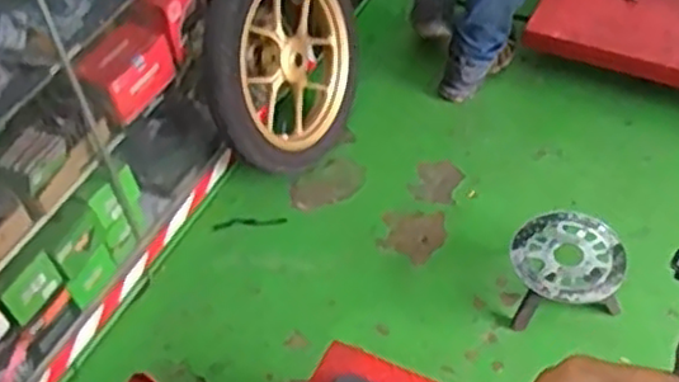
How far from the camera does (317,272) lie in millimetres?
1759

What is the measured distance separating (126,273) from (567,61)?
1.192 metres

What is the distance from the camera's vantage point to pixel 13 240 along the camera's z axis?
4.740ft

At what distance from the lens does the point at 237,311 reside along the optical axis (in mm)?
1711

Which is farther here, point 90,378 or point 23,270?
point 90,378

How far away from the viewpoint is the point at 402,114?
2.095 meters

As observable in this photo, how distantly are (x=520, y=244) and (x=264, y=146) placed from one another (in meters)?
0.611

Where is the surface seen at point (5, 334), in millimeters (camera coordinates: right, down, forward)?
(-589, 254, 1491)

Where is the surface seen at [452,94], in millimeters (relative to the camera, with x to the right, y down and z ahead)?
(285, -242, 2111)

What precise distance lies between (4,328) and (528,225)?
0.997 m

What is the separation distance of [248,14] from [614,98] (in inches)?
36.43

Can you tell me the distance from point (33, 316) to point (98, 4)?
58.2cm

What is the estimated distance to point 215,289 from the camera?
5.718 ft

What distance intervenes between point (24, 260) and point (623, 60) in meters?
1.420

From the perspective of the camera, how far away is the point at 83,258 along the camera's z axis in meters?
1.632

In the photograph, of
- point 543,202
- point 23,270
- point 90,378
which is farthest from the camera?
point 543,202

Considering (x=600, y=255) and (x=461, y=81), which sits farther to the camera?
(x=461, y=81)

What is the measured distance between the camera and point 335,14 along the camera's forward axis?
2.001 meters

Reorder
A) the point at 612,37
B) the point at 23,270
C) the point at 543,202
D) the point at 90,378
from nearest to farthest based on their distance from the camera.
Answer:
the point at 23,270, the point at 90,378, the point at 543,202, the point at 612,37

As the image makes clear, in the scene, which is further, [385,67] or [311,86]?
[385,67]

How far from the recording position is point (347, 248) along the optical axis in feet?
5.878

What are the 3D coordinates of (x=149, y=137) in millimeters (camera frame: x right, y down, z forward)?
(-431, -120, 1925)

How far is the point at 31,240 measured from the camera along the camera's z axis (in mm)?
1500
